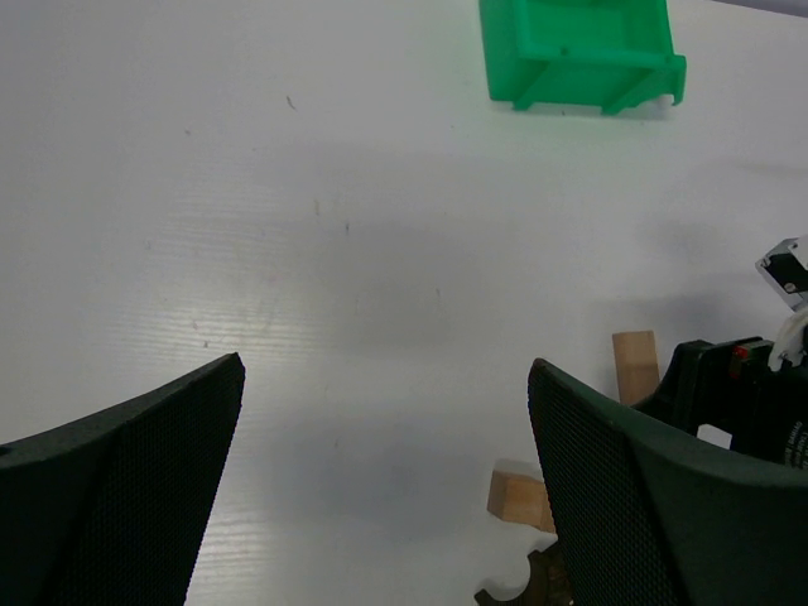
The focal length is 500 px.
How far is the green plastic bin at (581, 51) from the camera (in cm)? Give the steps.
True span ≈ 15.5 cm
Edges: (485, 57), (684, 57)
Apparent span = 684 − 485 = 199 px
Distance from the camera = focal length × true span / apparent span = 500 × 15.5 / 199 = 38.9 cm
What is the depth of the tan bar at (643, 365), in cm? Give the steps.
True span ≈ 3.4 cm
Edges: (616, 369), (658, 364)
Apparent span = √((658 − 616)² + (369 − 364)²) = 42 px
Distance from the camera = focal length × true span / apparent span = 500 × 3.4 / 42 = 40.5 cm
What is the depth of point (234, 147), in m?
0.370
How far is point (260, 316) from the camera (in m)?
0.357
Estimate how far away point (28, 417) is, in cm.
31.5
